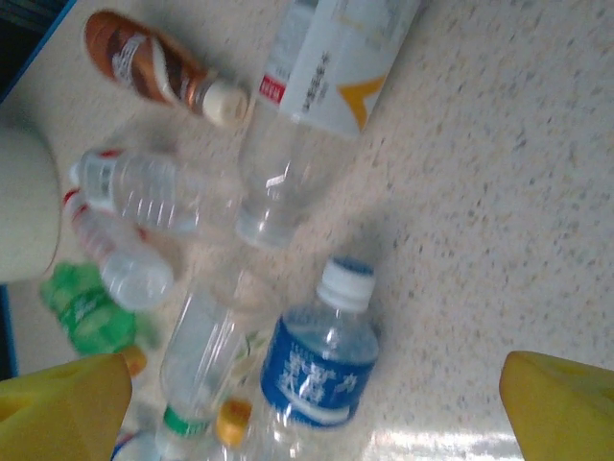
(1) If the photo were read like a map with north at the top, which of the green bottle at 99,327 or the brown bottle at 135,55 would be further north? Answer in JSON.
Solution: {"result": "the brown bottle"}
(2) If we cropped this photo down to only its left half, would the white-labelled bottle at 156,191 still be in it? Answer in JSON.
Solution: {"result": "yes"}
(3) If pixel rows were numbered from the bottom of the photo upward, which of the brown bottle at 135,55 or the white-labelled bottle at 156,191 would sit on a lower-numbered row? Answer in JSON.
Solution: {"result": "the white-labelled bottle"}
